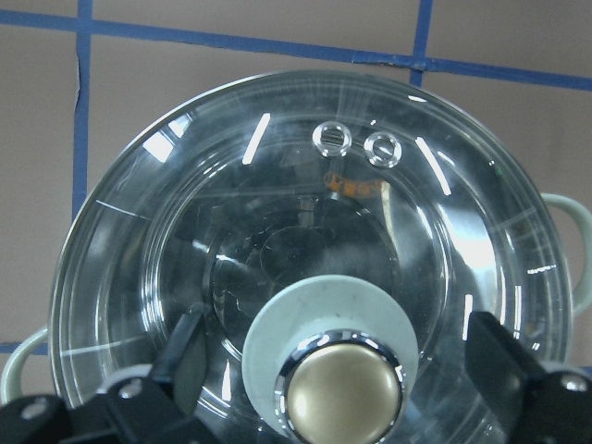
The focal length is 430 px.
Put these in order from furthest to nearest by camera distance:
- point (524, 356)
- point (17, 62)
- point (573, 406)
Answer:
1. point (17, 62)
2. point (524, 356)
3. point (573, 406)

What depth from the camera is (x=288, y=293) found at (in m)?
0.162

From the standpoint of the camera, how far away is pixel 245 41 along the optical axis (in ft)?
1.021

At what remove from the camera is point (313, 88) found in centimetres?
19.3

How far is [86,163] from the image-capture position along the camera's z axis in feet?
1.028

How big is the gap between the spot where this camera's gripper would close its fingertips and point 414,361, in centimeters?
3.7

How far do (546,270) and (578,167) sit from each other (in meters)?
0.189

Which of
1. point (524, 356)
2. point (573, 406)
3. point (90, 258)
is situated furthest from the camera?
point (90, 258)

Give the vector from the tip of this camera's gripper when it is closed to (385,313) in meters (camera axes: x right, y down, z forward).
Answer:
(0.019, -0.004, 0.001)

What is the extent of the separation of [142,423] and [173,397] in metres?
0.024

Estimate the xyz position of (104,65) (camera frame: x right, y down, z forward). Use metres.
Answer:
(-0.141, -0.110, 0.306)

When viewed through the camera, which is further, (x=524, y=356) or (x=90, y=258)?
(x=90, y=258)

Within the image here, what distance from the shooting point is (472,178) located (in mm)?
202

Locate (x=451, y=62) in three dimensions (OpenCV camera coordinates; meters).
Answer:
(0.112, -0.119, 0.326)

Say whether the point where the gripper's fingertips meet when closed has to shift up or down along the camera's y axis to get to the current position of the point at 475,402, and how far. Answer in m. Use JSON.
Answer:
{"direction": "down", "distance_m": 0.055}

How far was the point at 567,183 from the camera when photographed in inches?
13.60

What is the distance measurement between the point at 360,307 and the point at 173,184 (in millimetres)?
105

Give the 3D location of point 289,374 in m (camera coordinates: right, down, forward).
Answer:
(-0.004, 0.050, 0.142)

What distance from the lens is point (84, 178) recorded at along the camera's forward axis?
1.032ft

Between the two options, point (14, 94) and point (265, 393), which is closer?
point (265, 393)

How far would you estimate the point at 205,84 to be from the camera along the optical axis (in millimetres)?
313

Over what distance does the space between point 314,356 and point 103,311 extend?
114 mm

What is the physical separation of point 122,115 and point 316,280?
0.733 ft

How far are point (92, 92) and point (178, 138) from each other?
0.519ft

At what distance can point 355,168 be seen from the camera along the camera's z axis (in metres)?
0.213

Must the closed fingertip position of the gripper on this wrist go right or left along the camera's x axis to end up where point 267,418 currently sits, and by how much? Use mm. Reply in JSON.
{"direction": "left", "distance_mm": 25}

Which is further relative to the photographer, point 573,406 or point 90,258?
point 90,258
